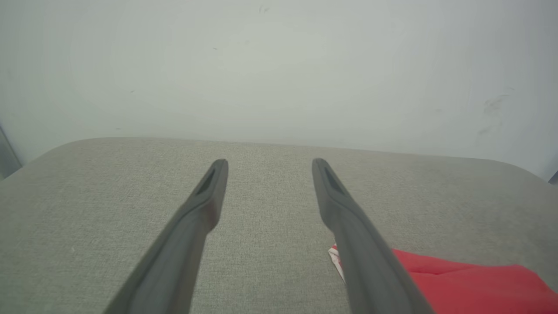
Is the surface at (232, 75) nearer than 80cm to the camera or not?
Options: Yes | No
Yes

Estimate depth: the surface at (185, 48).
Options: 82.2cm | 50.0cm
50.0cm

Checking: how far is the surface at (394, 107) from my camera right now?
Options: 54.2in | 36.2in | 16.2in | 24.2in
24.2in

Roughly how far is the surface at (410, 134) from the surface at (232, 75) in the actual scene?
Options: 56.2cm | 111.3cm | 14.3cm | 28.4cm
56.2cm

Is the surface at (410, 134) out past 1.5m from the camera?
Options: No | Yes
No

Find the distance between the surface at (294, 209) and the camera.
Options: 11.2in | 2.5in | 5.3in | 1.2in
11.2in

